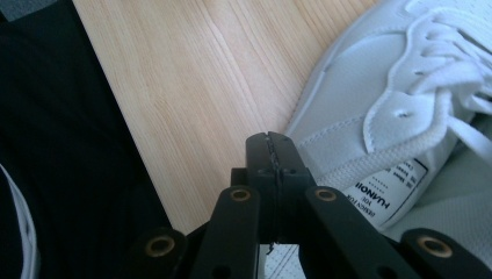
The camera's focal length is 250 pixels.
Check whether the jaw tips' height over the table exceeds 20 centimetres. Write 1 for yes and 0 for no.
0
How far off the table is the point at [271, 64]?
Its height is 0.0 centimetres.
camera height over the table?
The camera is at 17.7 centimetres.
